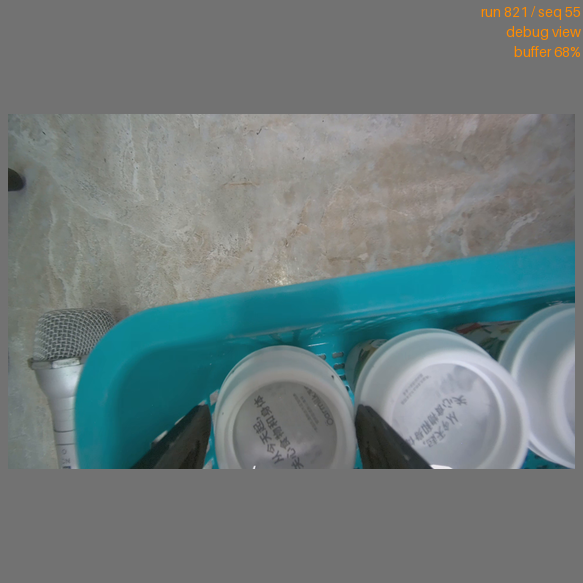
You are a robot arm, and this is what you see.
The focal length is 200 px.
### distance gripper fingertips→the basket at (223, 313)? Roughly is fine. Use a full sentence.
The Euclidean distance from the gripper fingertips to the basket at (223, 313) is 6 centimeters.

